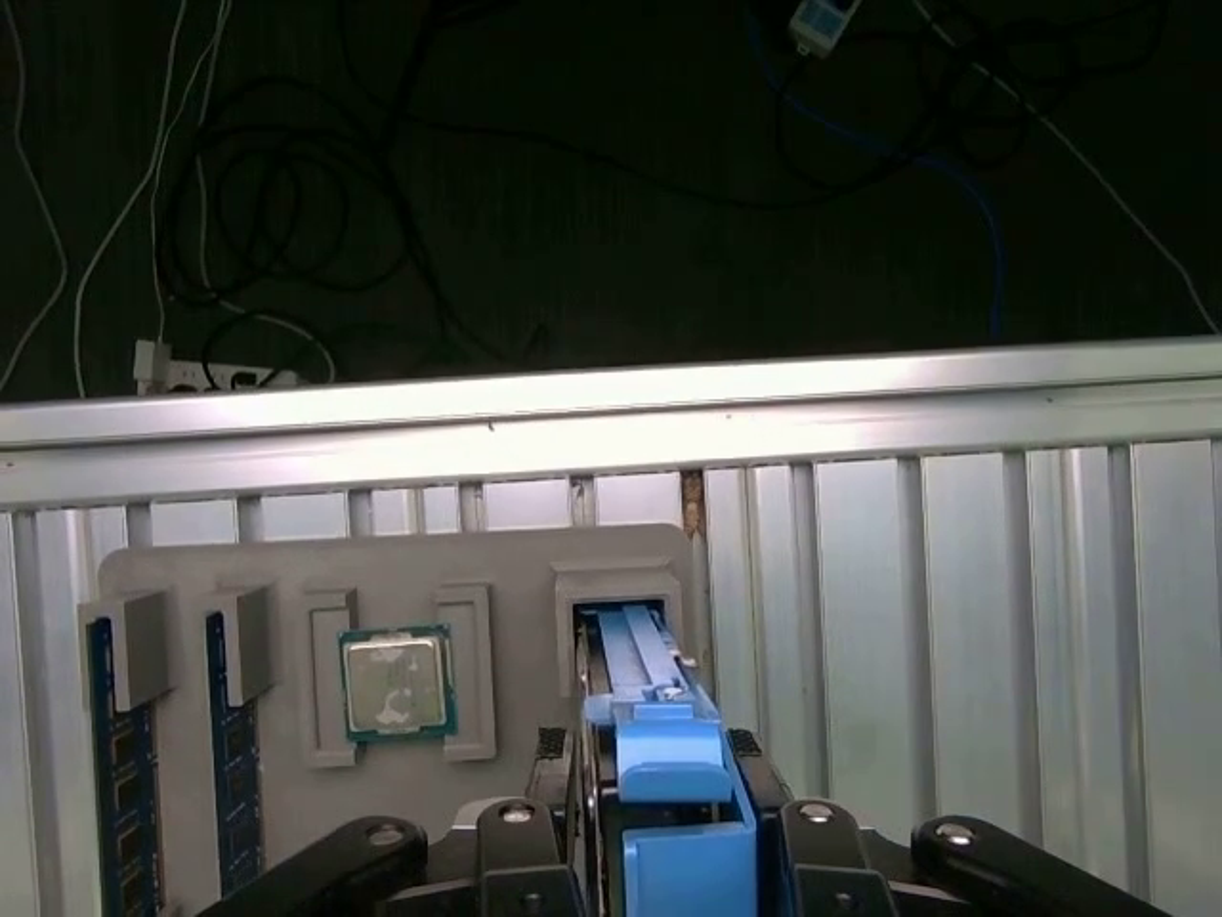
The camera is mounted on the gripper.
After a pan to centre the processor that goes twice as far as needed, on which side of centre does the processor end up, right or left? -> right
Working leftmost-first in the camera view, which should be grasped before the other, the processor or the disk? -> the processor
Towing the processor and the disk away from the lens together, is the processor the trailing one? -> no
